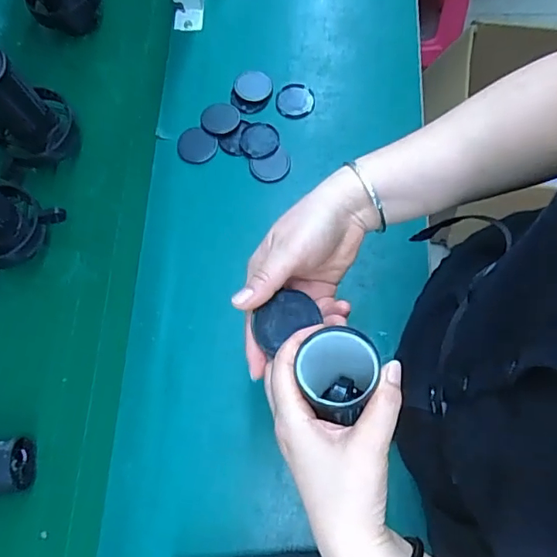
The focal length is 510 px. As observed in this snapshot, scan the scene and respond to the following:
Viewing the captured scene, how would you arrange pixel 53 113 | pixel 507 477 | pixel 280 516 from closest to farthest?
1. pixel 507 477
2. pixel 280 516
3. pixel 53 113

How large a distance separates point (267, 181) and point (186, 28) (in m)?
0.274

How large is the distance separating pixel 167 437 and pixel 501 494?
36.4 cm

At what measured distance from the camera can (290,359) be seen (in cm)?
33.4

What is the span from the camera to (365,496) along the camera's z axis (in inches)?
11.68

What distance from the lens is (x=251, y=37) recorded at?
2.325 feet

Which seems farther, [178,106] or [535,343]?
[178,106]

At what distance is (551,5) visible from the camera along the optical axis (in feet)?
5.380

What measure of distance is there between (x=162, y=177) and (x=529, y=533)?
540 mm

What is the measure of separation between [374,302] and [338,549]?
32.7 centimetres

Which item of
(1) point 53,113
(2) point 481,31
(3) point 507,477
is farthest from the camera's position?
(2) point 481,31

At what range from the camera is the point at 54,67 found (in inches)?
30.28

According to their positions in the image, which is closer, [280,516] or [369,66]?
[280,516]

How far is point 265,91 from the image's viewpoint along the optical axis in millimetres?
666

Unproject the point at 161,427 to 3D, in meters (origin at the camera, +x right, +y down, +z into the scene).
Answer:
(-0.124, 0.157, 0.544)

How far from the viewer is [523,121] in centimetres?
34.8

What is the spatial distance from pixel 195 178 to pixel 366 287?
0.251 meters

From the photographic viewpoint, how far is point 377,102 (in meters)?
0.680

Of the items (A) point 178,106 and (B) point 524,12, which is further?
(B) point 524,12

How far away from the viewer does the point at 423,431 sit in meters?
0.390

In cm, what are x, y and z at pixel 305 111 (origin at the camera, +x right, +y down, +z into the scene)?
(3.4, -21.5, 66.2)

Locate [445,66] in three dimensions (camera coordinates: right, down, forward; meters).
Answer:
(0.369, -0.471, 1.140)

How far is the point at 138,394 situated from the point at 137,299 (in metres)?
0.111
